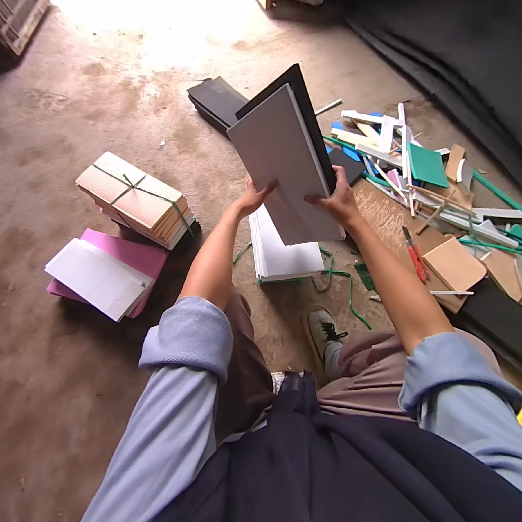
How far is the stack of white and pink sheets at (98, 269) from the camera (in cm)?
69.8
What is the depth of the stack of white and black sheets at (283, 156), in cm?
44.9
